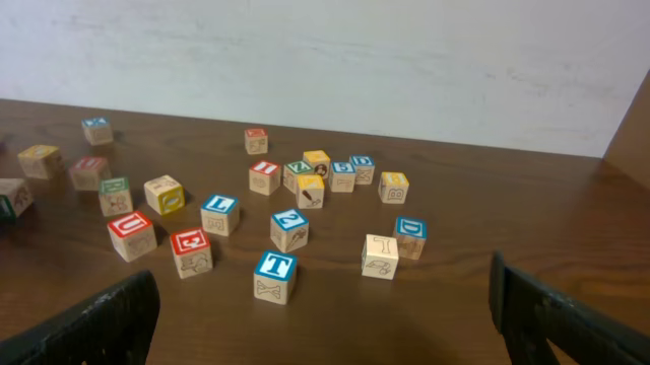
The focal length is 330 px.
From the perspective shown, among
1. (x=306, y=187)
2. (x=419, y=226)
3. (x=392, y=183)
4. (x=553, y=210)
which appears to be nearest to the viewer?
(x=419, y=226)

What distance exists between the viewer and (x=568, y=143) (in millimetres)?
639

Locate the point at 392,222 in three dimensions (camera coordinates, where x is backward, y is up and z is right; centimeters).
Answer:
(-40.3, -5.1, 8.6)

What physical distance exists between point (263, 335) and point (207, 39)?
0.478 metres

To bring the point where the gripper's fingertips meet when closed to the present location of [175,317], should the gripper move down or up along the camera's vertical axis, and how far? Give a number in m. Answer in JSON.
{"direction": "down", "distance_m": 0.076}

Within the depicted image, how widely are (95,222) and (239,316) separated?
0.200 metres

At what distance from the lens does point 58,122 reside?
1.778ft

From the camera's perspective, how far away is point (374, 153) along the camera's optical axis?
0.564 metres

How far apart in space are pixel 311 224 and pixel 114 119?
42.8 cm

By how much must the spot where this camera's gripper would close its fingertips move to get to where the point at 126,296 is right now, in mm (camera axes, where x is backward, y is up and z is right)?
(18, 8, -46)

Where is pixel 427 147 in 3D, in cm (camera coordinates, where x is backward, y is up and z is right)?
(-60.8, 6.2, 19.4)

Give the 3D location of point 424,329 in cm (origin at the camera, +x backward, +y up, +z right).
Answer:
(-28.1, -12.7, 8.8)

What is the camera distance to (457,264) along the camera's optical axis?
35.2 cm

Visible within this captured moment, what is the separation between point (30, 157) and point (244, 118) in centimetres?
31.7

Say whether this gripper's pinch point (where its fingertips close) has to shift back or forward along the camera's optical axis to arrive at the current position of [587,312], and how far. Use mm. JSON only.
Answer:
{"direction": "back", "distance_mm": 27}

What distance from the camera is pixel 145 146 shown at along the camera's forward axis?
501 mm

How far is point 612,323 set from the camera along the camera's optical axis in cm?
6.4

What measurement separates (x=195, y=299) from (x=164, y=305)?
0.025 m

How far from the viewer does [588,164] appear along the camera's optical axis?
616 millimetres

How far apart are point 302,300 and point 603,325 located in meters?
0.253

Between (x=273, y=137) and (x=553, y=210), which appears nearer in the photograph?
(x=553, y=210)

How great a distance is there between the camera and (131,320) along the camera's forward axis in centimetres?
7.9

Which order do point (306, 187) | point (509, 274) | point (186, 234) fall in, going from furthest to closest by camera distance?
point (306, 187)
point (186, 234)
point (509, 274)

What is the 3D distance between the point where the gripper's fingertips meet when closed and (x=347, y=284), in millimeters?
229

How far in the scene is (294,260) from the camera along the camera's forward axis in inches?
11.45

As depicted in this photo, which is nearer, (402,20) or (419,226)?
(419,226)

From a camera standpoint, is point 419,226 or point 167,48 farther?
point 167,48
